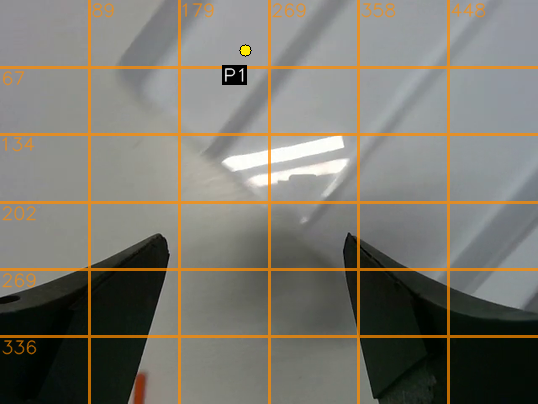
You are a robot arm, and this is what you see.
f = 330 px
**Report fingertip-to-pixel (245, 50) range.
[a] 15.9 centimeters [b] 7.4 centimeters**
[a] 15.9 centimeters

